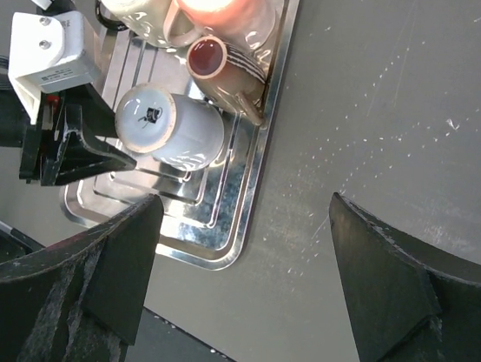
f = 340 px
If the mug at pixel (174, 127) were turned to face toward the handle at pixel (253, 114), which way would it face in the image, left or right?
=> right
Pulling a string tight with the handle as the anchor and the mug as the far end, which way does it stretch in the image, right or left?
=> left
